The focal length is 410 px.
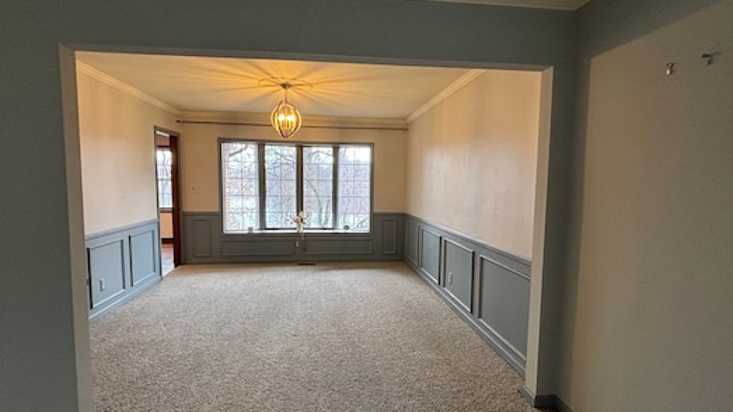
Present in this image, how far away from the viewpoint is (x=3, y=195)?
2.09m

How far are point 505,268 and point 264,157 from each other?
4.72 meters

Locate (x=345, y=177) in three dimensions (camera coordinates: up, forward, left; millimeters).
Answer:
(494, 7096, 365)

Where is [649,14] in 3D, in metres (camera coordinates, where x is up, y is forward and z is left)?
(0.87, 1.86, -1.29)

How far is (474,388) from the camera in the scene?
109 inches

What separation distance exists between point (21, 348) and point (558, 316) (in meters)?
3.03

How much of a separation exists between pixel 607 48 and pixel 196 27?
2137mm

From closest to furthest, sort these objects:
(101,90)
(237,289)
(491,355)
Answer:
(491,355) → (101,90) → (237,289)

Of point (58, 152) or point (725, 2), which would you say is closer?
point (725, 2)

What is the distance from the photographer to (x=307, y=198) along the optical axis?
706 cm

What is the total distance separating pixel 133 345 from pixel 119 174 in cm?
212

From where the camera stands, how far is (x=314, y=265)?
21.6 feet

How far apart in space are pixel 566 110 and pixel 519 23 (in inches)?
22.6

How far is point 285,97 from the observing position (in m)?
5.04

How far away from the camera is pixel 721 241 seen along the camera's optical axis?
150 cm

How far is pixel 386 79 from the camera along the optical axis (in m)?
4.13

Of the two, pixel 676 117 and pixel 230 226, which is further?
pixel 230 226

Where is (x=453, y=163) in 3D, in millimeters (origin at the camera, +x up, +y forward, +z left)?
(478, 4591, -979)

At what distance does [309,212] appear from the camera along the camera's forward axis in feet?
23.2

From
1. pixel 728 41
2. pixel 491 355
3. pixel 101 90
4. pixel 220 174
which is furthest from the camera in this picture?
pixel 220 174

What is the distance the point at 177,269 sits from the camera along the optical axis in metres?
6.25

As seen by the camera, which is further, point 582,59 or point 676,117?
point 582,59

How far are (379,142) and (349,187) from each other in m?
0.93
